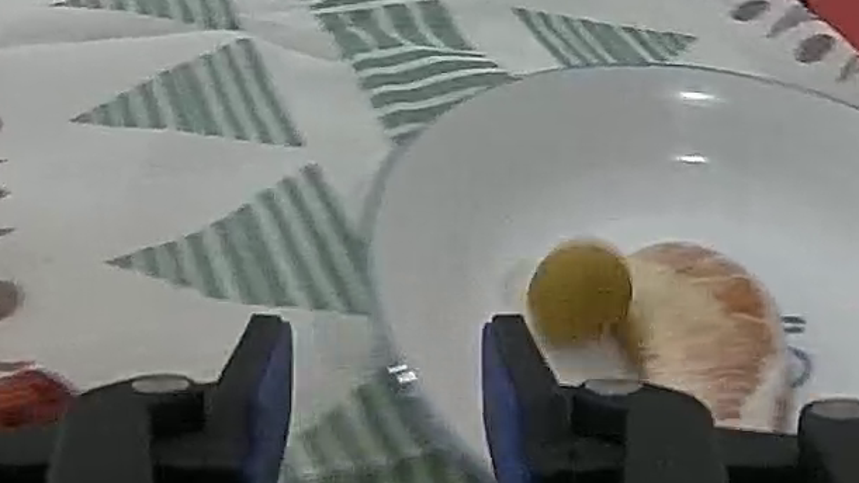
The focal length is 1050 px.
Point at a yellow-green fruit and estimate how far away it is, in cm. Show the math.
Pixel: (578, 292)
Endpoints: (527, 292), (630, 292)
Span in the image = 630 - 527 = 103 px
True span ≈ 2.7 cm
Depth = focal length · true span / span in the image = 1050 · 2.7 / 103 = 27.5 cm
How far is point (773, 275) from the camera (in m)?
0.307
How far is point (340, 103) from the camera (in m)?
0.377
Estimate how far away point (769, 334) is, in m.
0.255
